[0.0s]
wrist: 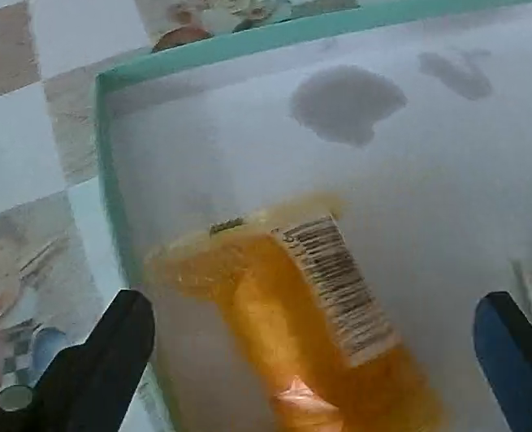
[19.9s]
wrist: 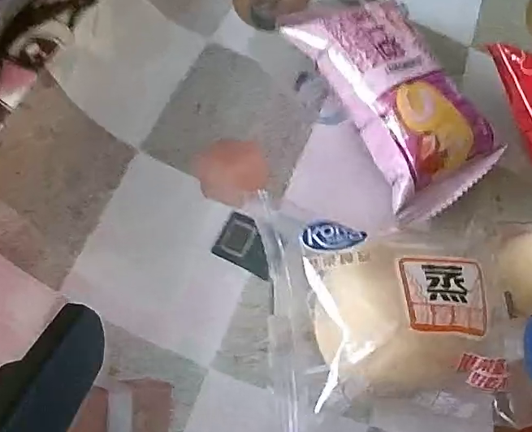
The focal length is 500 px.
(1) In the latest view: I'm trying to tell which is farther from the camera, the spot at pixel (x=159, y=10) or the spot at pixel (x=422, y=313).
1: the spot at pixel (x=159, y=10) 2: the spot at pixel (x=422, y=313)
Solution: 1: the spot at pixel (x=159, y=10)
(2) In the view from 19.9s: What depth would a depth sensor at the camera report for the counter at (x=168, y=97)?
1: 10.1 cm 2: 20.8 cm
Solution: 2: 20.8 cm
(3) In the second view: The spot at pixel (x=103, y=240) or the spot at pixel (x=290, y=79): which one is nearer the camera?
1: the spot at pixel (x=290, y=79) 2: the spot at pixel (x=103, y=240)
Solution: 2: the spot at pixel (x=103, y=240)
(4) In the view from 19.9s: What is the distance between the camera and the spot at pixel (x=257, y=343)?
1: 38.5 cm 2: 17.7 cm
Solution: 2: 17.7 cm
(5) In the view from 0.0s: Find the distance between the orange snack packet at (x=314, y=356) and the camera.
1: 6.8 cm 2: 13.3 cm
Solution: 2: 13.3 cm
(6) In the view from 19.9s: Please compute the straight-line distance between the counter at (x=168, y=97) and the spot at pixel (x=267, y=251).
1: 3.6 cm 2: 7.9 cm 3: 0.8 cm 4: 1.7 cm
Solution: 2: 7.9 cm
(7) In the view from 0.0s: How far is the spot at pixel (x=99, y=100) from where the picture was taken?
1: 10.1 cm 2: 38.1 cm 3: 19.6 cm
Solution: 3: 19.6 cm
